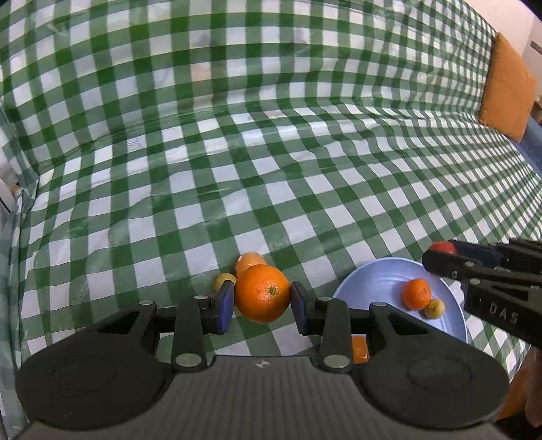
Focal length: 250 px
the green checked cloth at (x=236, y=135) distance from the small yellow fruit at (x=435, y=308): 375 mm
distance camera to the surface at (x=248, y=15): 300 mm
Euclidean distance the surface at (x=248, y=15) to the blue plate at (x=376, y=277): 431 mm
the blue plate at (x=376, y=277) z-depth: 269 mm
